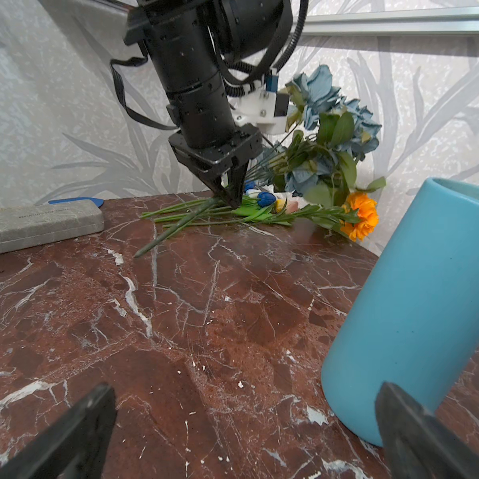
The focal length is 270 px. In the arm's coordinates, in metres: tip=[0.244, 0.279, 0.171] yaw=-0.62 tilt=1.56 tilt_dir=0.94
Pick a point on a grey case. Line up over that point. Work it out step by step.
Grey case: pixel (37, 226)
Where the gripper would land: below the picture
Error right in the picture ≈ -0.289 m
Error up in the picture ≈ 0.317 m
Picture right, in the arm's axes = (cos(yaw), sin(yaw)) = (cos(-0.62), sin(-0.62)) = (0.814, -0.581)
Picture up, in the arm's axes = (-sin(yaw), cos(yaw)) = (0.581, 0.814)
Move = error right * picture right + error up * picture up = -0.289 * (0.814, -0.581) + 0.317 * (0.581, 0.814) = (-0.051, 0.426) m
New position = tip + move = (0.244, 0.279) + (-0.051, 0.426) = (0.193, 0.705) m
Length of the move = sqrt((-0.051)^2 + 0.426^2) = 0.429 m
Lined up already (within 0.02 m)? 0.429 >= 0.02, so no
